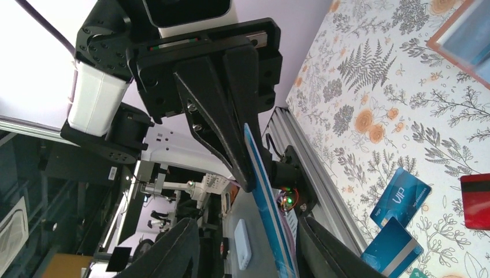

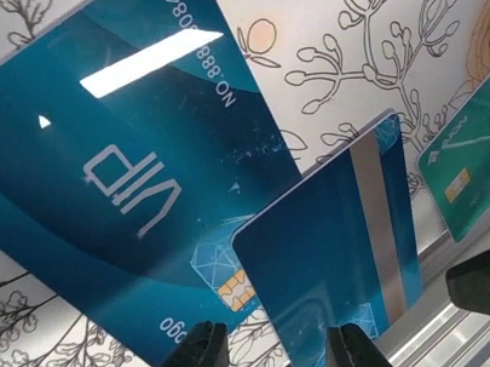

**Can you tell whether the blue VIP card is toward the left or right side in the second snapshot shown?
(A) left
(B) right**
A

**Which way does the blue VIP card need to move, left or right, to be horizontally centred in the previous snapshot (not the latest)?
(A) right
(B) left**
B

